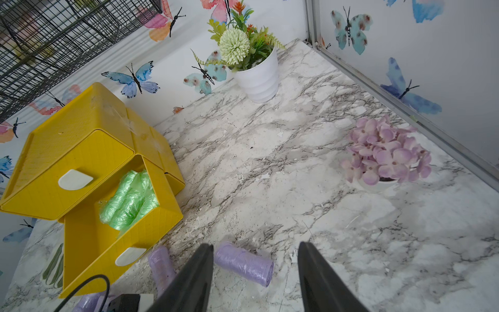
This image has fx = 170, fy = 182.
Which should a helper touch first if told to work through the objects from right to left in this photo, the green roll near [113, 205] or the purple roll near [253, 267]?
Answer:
the purple roll
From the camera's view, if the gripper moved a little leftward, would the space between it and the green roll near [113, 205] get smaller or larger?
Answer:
smaller
